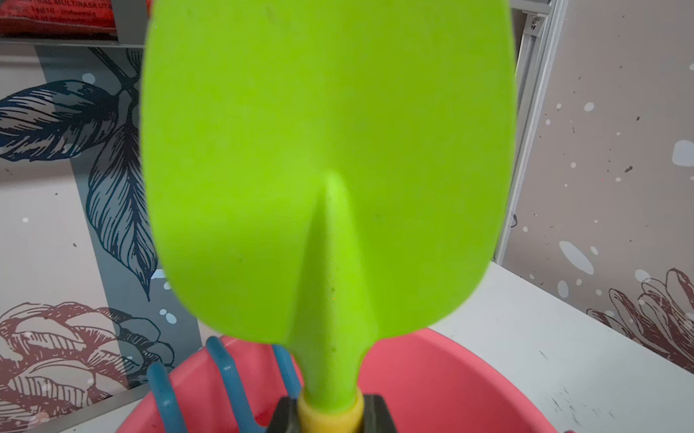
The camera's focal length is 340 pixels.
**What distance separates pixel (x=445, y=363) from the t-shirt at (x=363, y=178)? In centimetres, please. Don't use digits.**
not in frame

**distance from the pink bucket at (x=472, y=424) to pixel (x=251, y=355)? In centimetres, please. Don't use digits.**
thirteen centimetres

